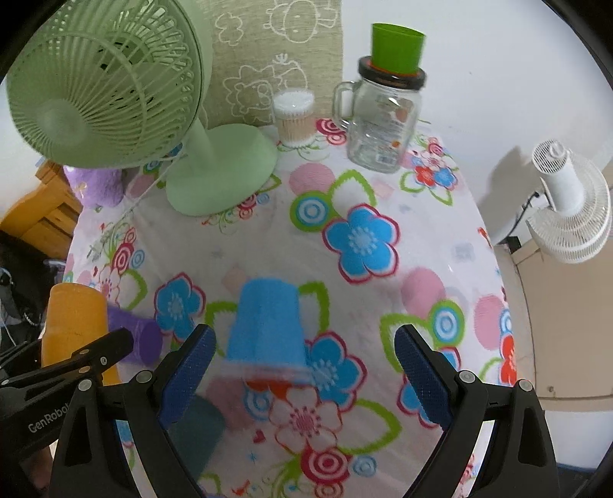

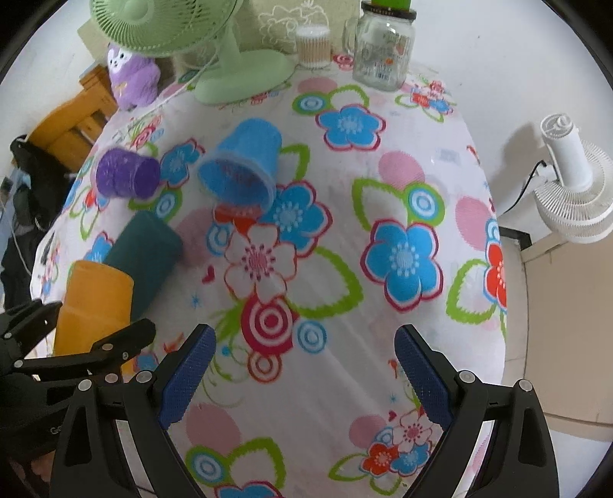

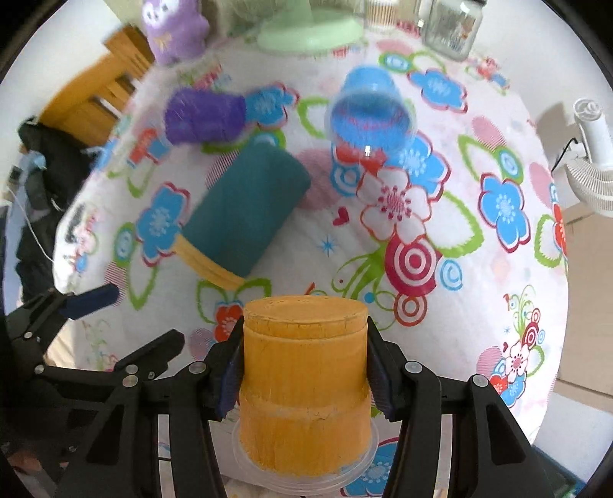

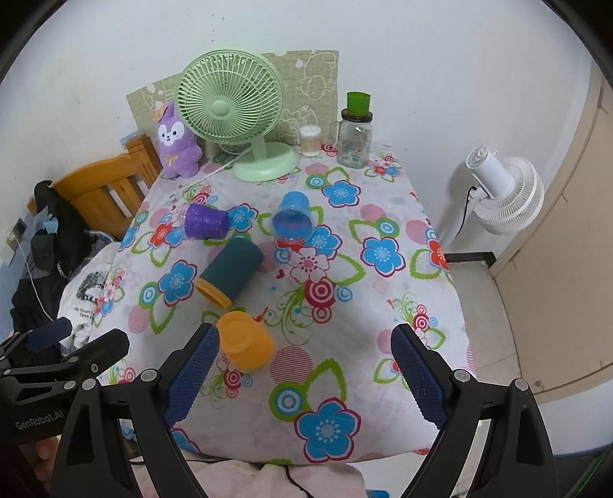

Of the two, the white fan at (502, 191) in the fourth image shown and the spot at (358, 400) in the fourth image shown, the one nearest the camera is the spot at (358, 400) in the fourth image shown.
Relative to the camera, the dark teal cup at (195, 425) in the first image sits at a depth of 0.150 m.
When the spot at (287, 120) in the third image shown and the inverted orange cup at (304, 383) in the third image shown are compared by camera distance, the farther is the spot at (287, 120) in the third image shown.
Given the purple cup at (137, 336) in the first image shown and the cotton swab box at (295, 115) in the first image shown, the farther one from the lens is the cotton swab box.
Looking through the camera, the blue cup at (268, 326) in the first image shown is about 0.167 m away.
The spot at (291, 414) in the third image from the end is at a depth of 0.170 m.
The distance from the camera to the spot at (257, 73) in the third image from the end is 0.277 m.
